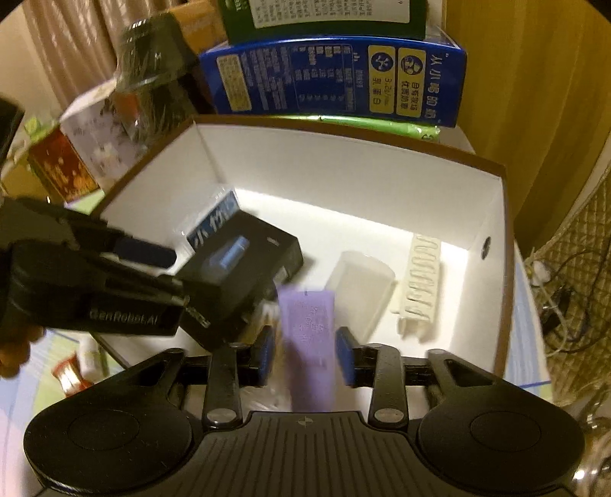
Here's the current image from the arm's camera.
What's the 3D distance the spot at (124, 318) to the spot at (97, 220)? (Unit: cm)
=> Approx. 10.0 cm
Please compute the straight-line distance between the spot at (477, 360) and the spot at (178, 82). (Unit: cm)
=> Approx. 41.5 cm
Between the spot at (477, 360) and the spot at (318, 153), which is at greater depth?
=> The spot at (318, 153)
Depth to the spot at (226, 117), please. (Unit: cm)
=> Approx. 27.7 cm
